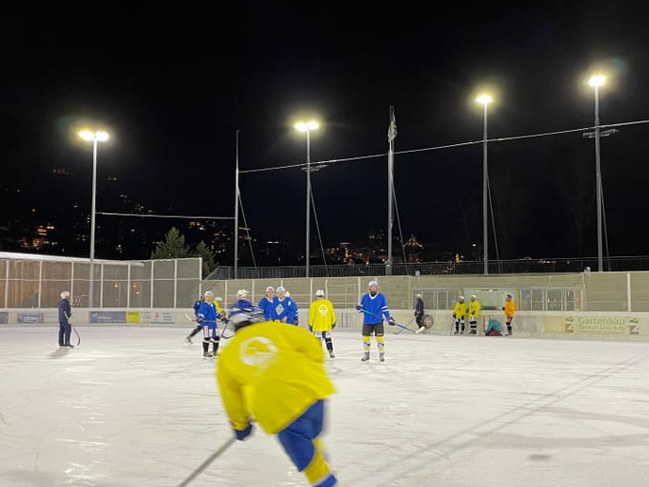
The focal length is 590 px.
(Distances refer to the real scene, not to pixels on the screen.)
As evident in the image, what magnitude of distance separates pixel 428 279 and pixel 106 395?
18109 millimetres

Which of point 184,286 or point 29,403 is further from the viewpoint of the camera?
point 184,286

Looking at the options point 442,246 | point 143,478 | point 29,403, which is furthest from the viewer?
point 442,246

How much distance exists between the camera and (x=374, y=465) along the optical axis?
4.65m

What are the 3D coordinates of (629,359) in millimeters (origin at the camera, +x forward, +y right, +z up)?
(13394, 7203, -2736)

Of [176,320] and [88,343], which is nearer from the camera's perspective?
[88,343]

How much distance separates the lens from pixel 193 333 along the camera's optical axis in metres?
16.0

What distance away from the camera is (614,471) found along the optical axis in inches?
173

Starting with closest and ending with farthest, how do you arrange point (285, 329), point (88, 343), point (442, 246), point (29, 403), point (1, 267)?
point (285, 329) → point (29, 403) → point (88, 343) → point (1, 267) → point (442, 246)

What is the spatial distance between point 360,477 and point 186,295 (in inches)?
1098

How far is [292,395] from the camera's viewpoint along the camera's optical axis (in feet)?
10.8

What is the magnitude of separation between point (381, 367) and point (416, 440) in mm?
6287

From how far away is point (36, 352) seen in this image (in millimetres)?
15272

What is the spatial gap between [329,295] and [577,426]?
21.0 m

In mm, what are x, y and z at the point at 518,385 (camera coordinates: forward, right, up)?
(9173, 3107, -2278)

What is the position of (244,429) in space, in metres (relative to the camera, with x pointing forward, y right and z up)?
(3.62, -0.49, -1.14)

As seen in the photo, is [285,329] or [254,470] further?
[254,470]

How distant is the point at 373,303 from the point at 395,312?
12.6 meters

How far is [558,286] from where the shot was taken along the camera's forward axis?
70.1ft

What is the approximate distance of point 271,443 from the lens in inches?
216

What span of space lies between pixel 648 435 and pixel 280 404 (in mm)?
4286

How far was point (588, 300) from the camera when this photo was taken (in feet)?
67.3

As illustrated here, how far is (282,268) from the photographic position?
29714 millimetres
